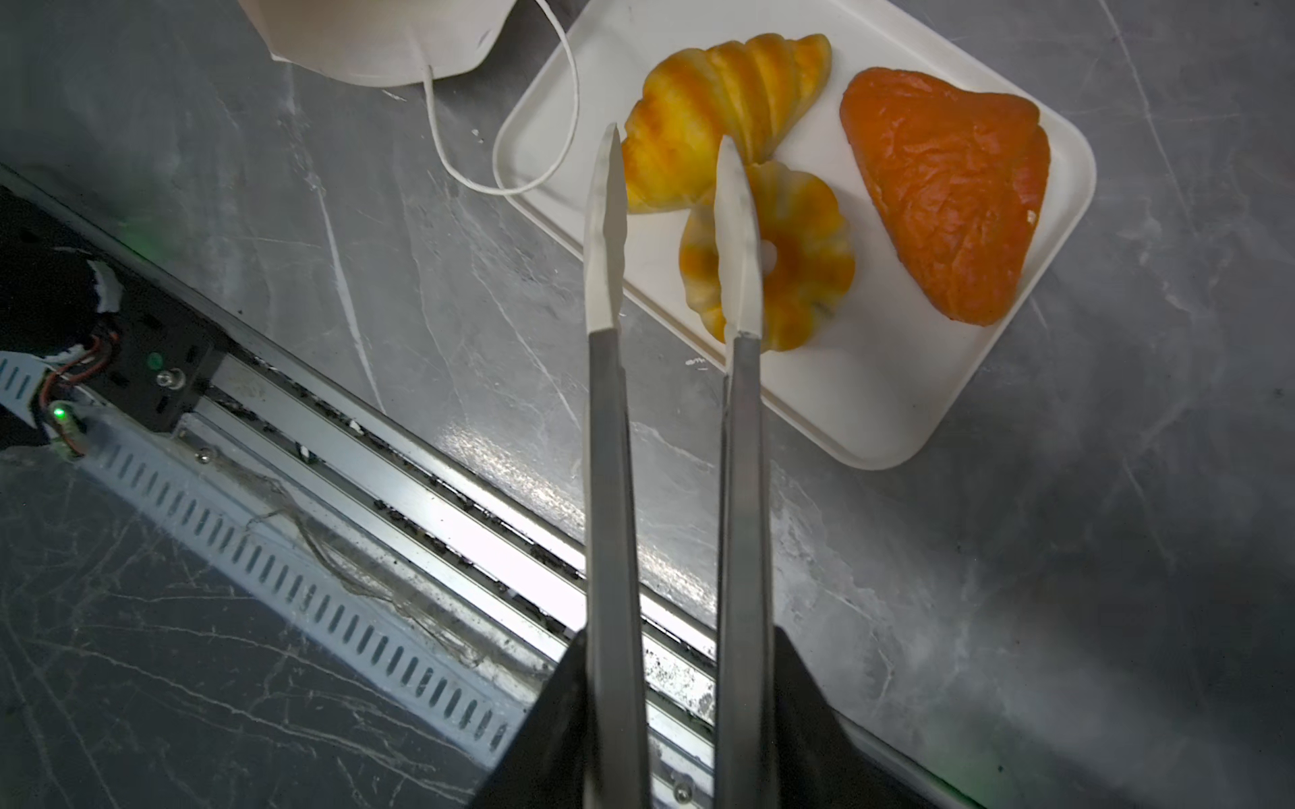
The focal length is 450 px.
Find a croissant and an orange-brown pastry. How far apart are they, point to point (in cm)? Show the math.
Croissant: at (739, 91), depth ≈ 23.5 cm
Orange-brown pastry: at (951, 150), depth ≈ 22.5 cm
Gap in the image plane ≈ 10.8 cm
Depth gap = 23.5 − 22.5 = 1.0 cm
Total distance = √(gap in the image plane² + depth gap²) = √(10.8² + 1.0²) = 10.8 cm
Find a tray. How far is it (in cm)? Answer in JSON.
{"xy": [865, 389], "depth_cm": 26.6}
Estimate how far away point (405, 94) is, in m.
0.303
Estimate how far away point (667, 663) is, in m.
0.266
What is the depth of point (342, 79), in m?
0.280
